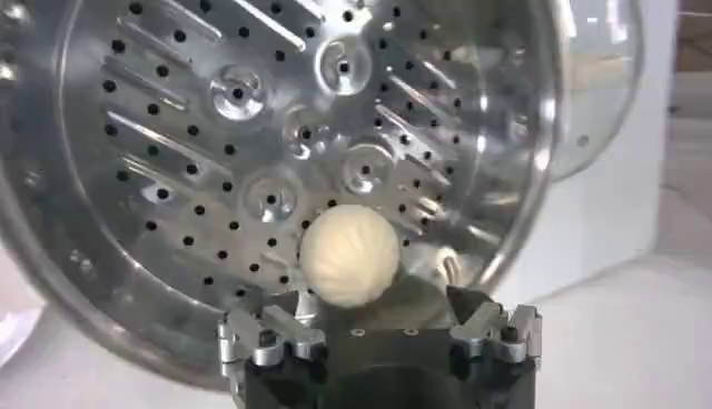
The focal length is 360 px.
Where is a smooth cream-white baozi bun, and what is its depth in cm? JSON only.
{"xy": [349, 251], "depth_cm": 24.3}
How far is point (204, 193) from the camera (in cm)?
24.0
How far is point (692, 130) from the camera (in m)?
1.017
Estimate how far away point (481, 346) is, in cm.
12.5
